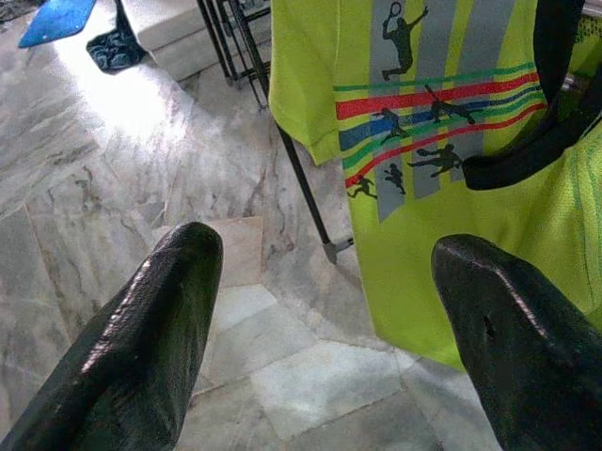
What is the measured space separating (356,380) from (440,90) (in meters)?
0.63

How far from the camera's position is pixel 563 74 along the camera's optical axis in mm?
210

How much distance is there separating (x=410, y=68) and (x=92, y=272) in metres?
1.01

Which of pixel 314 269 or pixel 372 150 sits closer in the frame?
pixel 372 150

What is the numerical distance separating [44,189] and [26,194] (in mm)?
63

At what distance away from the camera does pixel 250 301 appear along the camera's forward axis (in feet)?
2.88

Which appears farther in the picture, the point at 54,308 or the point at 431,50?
the point at 54,308

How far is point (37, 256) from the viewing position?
3.522 ft

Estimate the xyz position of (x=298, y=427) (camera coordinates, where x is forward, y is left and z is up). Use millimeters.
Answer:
(723, 13, -383)

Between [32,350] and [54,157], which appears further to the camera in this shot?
[54,157]

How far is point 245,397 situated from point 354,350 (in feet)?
0.78

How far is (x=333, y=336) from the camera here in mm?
799

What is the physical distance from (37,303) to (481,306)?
118.5cm

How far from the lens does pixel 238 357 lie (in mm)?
815

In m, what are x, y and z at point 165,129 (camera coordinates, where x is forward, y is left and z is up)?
(1.269, 0.467, 0.321)

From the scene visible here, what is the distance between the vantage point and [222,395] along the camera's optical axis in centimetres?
78.3

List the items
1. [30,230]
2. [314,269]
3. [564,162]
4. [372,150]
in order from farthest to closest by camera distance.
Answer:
[30,230], [314,269], [372,150], [564,162]

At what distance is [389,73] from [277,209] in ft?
2.54

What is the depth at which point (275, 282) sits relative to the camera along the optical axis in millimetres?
892

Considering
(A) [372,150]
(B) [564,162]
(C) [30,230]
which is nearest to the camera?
(B) [564,162]

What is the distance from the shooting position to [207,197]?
3.519 ft

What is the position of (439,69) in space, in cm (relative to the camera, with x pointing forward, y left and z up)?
(23.9, -8.4, 9.8)

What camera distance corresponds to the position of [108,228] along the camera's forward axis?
107.7 cm
